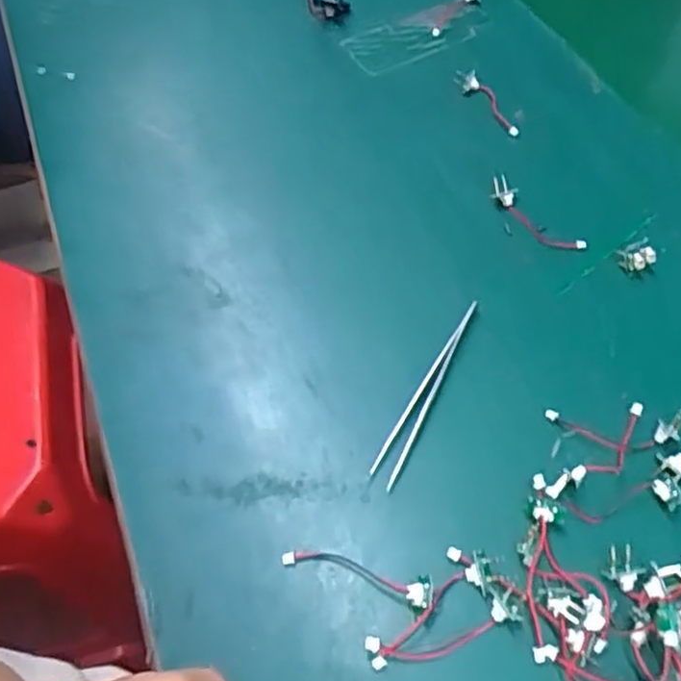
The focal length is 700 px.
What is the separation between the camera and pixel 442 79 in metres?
0.457

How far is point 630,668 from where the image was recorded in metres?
0.249

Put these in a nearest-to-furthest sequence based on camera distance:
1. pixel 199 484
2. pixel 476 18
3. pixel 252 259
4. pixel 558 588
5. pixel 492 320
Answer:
pixel 558 588, pixel 199 484, pixel 492 320, pixel 252 259, pixel 476 18

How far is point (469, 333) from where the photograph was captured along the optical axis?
341 millimetres

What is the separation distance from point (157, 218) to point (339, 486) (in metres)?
0.197

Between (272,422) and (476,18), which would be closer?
(272,422)

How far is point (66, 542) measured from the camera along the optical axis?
65.0 centimetres

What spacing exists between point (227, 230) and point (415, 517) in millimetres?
195

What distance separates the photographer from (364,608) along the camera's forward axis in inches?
10.75

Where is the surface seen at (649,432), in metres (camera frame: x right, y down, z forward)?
(0.139, 0.041, 0.305)

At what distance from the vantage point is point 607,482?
29.4cm

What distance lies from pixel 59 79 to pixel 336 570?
0.392 meters

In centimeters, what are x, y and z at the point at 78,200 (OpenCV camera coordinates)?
(-15.3, -8.3, 42.2)

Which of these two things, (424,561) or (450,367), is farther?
(450,367)

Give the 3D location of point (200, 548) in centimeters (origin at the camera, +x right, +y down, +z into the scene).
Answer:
(-5.6, 8.5, 29.4)

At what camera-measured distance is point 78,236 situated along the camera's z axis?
39.8 cm

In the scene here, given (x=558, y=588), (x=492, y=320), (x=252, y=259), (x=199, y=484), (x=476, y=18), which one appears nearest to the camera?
(x=558, y=588)

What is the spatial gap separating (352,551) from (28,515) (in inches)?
17.51

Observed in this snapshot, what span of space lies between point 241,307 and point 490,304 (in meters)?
0.125

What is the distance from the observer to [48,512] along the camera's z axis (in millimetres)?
632

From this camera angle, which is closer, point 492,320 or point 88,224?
point 492,320

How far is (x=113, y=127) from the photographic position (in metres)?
0.462

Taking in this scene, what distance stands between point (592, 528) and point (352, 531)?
0.098m
